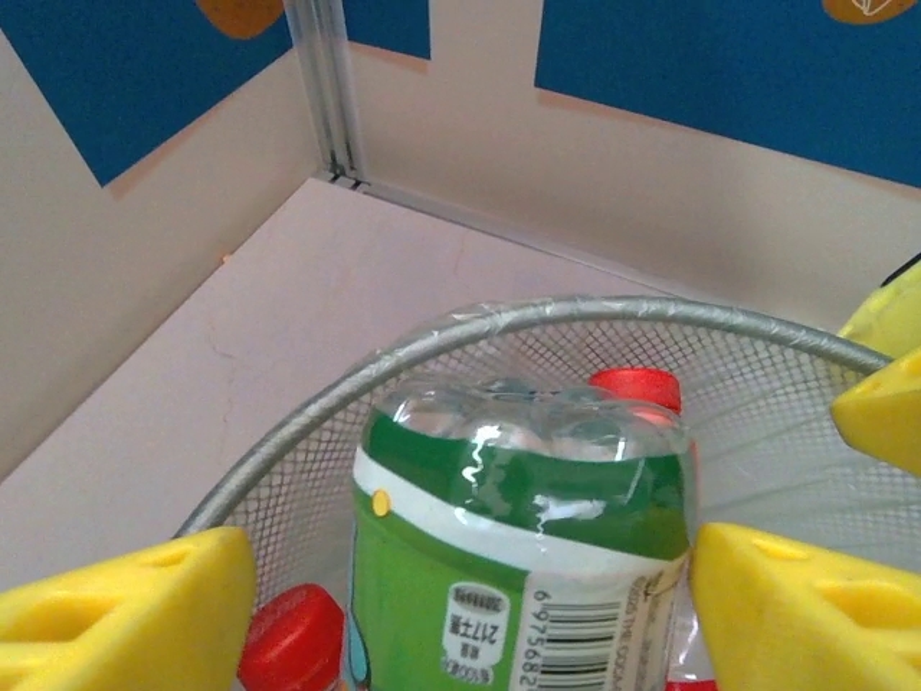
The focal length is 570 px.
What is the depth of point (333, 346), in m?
0.51
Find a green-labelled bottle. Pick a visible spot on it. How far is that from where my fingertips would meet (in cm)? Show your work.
Where the fingertips would meet: pixel (470, 555), depth ≈ 9.4 cm
Green-labelled bottle: pixel (518, 534), depth ≈ 8.1 cm
Forward = object depth - fingertip depth = 8.1 - 9.4 = -1.3 cm
Right of the fingertips ≈ 0.7 cm
Down from the fingertips ≈ -0.8 cm
Total distance = √(forward² + right² + down²) = √((-1.3)² + 0.7² + (-0.8)²) = 1.7 cm
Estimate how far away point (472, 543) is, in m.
0.08
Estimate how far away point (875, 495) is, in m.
0.18
